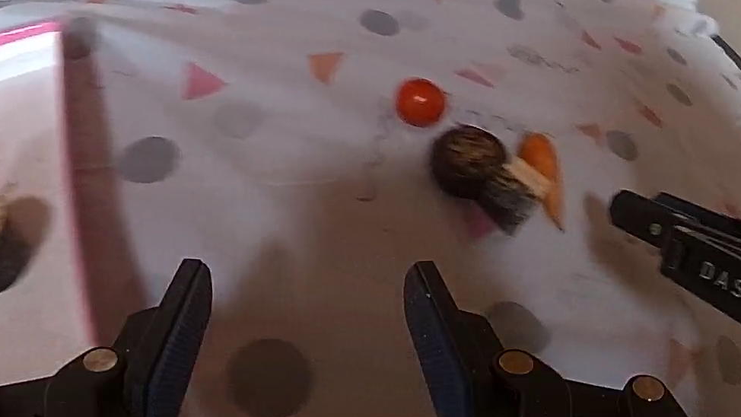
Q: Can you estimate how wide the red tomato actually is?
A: The red tomato is roughly 2.9 cm across.
